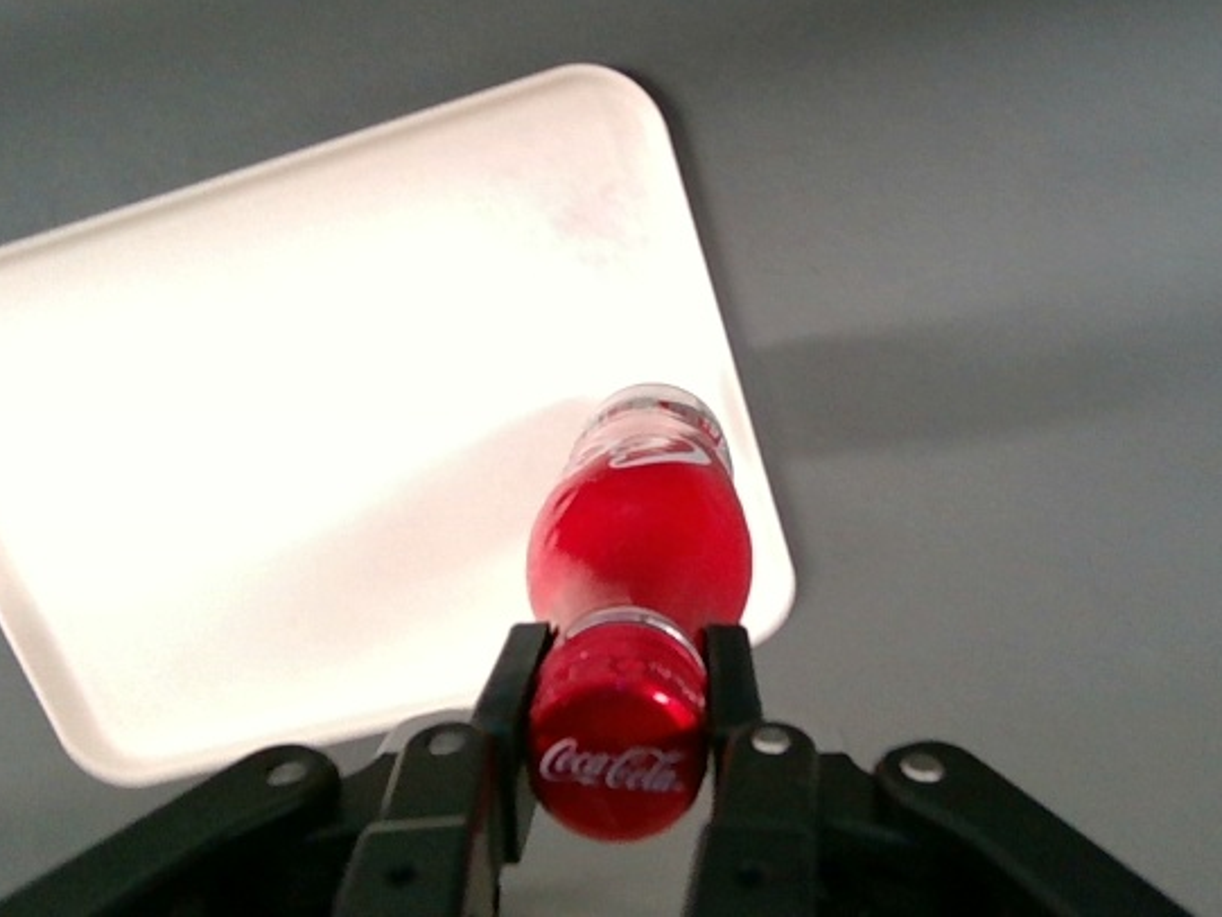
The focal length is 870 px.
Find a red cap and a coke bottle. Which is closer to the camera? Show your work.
Red cap: at (620, 708), depth ≈ 12.0 cm
Coke bottle: at (640, 556), depth ≈ 16.7 cm
Comparison: 12.0 < 16.7
Closer to the camera: red cap
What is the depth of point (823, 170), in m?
0.360
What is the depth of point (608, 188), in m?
0.363
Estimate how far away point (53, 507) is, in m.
0.406
